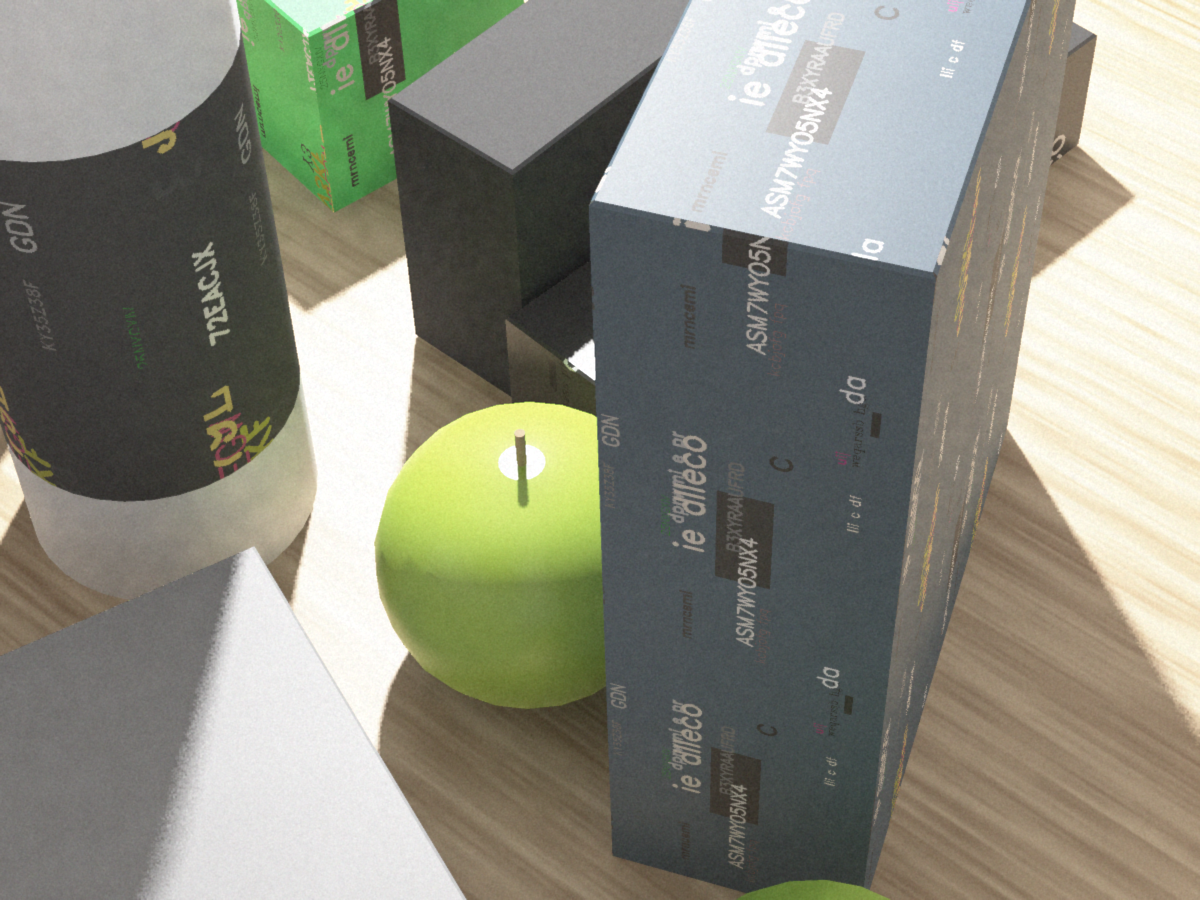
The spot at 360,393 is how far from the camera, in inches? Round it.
25 inches
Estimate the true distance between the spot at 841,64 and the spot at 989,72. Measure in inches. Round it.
1 inch
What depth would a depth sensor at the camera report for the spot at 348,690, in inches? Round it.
23 inches
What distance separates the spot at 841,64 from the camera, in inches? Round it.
16 inches
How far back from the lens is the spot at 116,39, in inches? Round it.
19 inches
